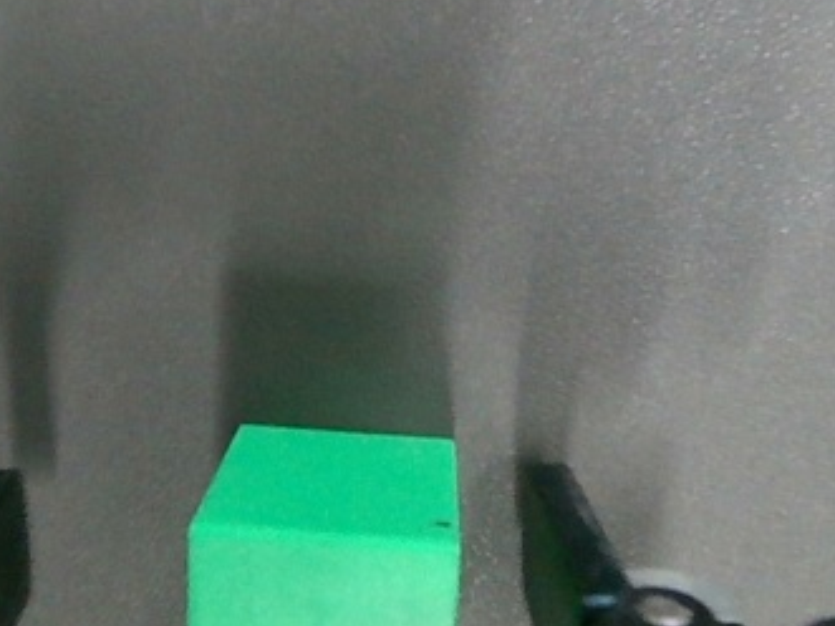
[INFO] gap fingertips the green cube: 4.9 centimeters.
